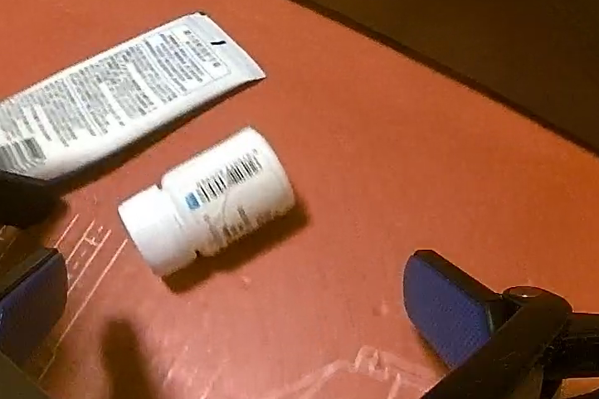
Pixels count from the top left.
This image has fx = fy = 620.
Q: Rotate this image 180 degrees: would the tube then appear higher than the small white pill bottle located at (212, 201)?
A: No
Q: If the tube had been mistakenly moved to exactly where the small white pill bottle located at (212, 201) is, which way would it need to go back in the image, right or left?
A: Left
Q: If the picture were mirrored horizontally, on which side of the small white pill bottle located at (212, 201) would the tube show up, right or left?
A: Right
